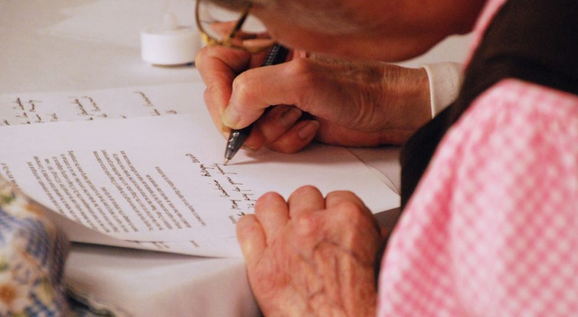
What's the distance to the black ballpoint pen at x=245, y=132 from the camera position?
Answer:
Its depth is about 81.2 cm.
